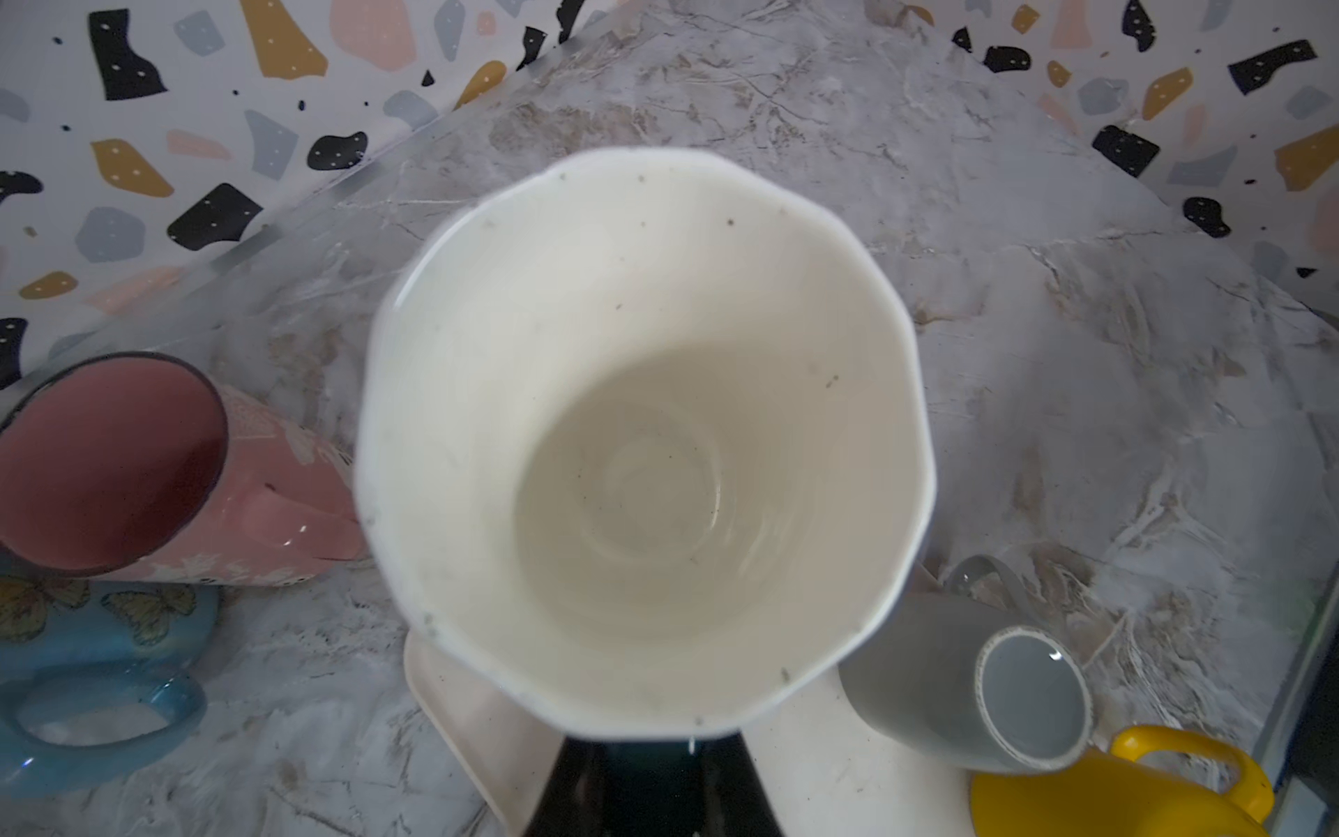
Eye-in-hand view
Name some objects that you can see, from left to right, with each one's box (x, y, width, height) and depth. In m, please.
1. white tray: [404, 633, 570, 204]; 0.278 m
2. gray mug: [839, 555, 253, 219]; 0.209 m

